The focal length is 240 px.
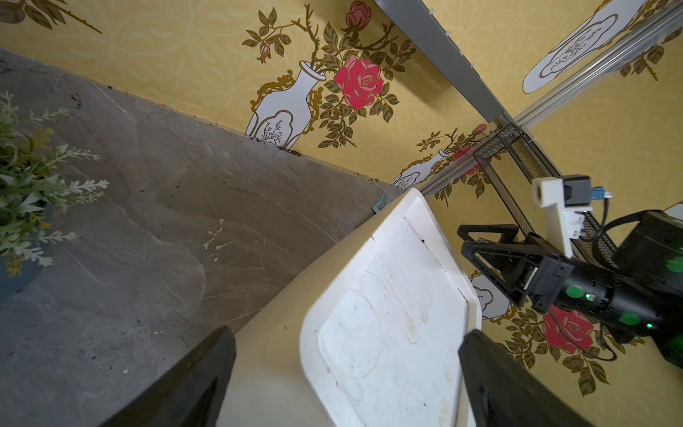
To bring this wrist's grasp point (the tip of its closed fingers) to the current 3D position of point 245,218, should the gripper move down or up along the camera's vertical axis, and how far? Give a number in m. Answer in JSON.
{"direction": "up", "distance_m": 0.030}

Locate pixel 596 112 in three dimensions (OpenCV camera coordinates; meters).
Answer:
(0.732, -0.255, 0.689)

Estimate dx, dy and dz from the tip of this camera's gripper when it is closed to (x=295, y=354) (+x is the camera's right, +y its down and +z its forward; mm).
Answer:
(-27, 27, 39)

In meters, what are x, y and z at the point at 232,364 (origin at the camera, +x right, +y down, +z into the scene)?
(-0.046, 0.061, 0.098)

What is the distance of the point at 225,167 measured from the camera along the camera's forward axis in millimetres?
488

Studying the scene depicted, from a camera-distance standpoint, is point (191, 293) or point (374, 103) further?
point (374, 103)

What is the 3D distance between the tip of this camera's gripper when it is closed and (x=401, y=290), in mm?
185

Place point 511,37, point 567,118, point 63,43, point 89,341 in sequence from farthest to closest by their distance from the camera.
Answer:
point 567,118, point 511,37, point 63,43, point 89,341

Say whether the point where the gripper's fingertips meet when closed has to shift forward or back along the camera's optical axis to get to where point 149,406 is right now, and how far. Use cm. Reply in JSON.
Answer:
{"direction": "back", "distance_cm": 3.5}

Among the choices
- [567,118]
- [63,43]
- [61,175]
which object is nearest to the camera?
[61,175]

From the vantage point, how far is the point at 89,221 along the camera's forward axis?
1.037ft

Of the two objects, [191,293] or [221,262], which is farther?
[221,262]

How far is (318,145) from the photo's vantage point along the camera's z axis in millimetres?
675

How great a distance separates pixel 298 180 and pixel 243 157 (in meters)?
0.136

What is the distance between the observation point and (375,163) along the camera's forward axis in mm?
807

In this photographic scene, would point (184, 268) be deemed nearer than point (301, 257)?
Yes

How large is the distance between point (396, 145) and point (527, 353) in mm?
731

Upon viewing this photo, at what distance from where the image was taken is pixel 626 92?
646 millimetres

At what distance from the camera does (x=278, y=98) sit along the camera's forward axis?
0.532m

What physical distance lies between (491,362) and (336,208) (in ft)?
1.873

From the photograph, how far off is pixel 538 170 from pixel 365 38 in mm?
665

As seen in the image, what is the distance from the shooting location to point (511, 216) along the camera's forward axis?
0.786 meters

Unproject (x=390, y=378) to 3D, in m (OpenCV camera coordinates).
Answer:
(0.041, 0.137, 0.205)

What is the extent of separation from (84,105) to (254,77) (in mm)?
271

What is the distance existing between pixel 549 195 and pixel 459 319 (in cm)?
17.3

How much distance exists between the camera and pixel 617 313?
0.245 m

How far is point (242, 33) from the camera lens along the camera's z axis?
41.7 cm
